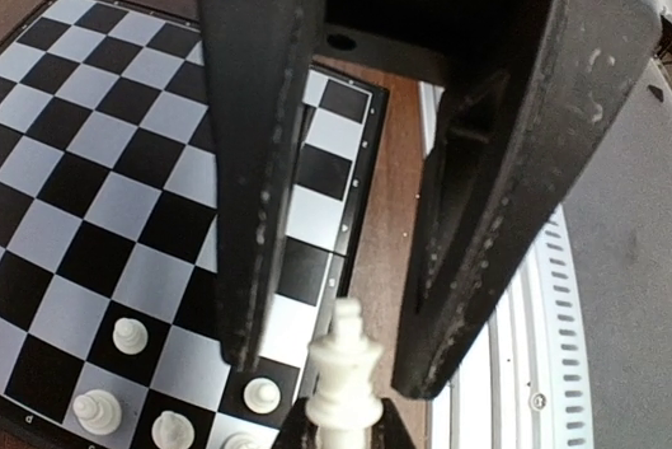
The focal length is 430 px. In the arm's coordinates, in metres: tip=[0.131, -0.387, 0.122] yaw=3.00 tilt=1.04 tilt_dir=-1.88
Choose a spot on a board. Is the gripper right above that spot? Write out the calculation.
Board: at (87, 171)
Spot straight below the gripper: (343, 417)
Offset right in the image: about -0.117 m
Offset up in the image: about 0.115 m
Image right, in the arm's axes = (cos(yaw), sin(yaw)) = (cos(3.00), sin(3.00)) = (-0.990, 0.141)
Image up, in the arm's axes = (-sin(yaw), cos(yaw)) = (-0.141, -0.990)
Move = offset right * image right + offset up * image up = -0.117 * (-0.990, 0.141) + 0.115 * (-0.141, -0.990) = (0.100, -0.130) m
Goal = tip + move = (0.131, -0.387) + (0.100, -0.130) = (0.231, -0.517) m
Length of the move = sqrt(0.100^2 + (-0.130)^2) = 0.164 m
Lined up (within 0.02 m)? 0.164 >= 0.02, so no
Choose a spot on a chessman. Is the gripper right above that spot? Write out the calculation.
Chessman: at (347, 369)
Spot straight below the gripper: (343, 417)
Offset right in the image: about -0.010 m
Offset up in the image: about 0.006 m
Image right, in the arm's axes = (cos(yaw), sin(yaw)) = (cos(3.00), sin(3.00)) = (-0.990, 0.141)
Image up, in the arm's axes = (-sin(yaw), cos(yaw)) = (-0.141, -0.990)
Move = offset right * image right + offset up * image up = -0.010 * (-0.990, 0.141) + 0.006 * (-0.141, -0.990) = (0.009, -0.007) m
Goal = tip + move = (0.131, -0.387) + (0.009, -0.007) = (0.140, -0.394) m
Length of the move = sqrt(0.009^2 + (-0.007)^2) = 0.011 m
Lined up (within 0.02 m)? 0.011 < 0.02, so yes
